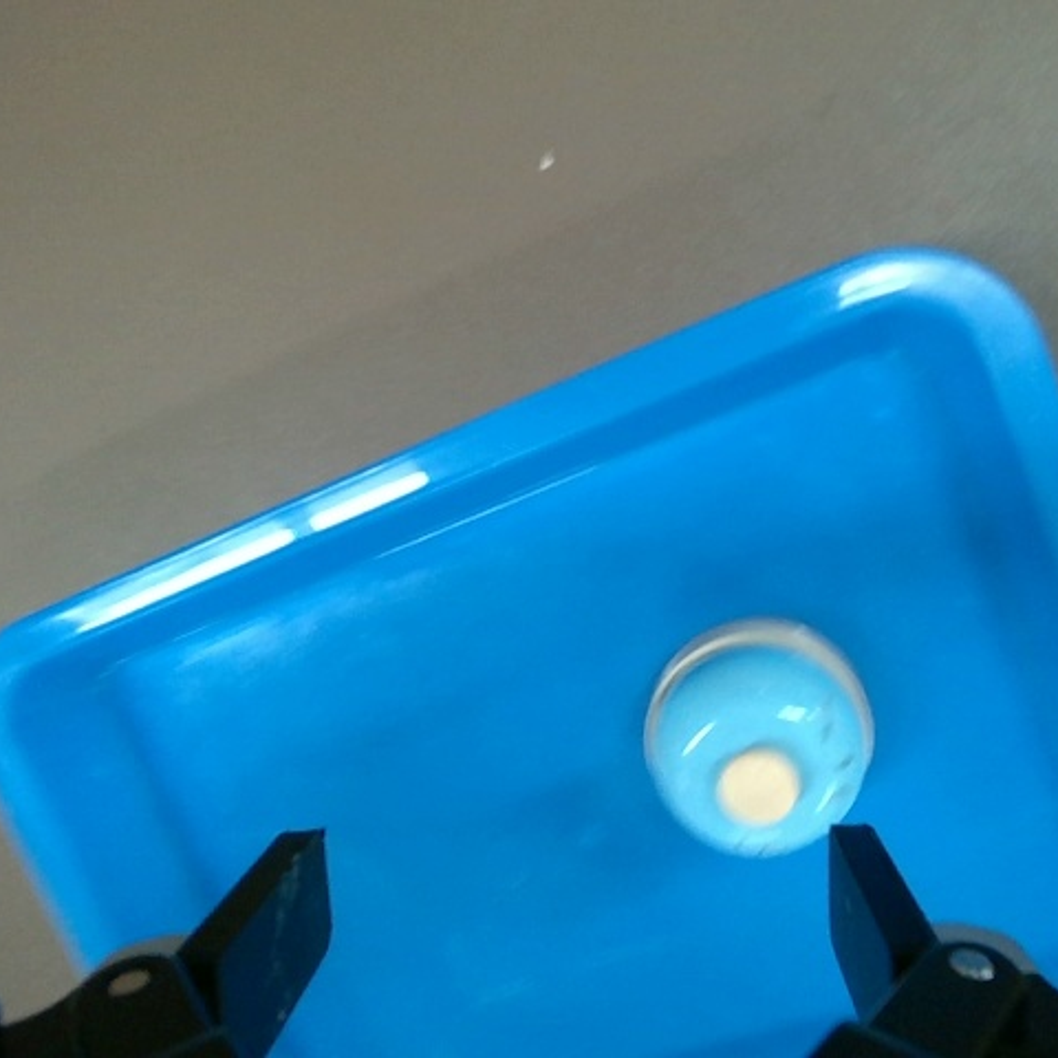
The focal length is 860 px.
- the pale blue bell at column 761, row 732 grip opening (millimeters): 63
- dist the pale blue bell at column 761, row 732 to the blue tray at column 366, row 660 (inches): 5
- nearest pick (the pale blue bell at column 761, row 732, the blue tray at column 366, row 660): pale blue bell
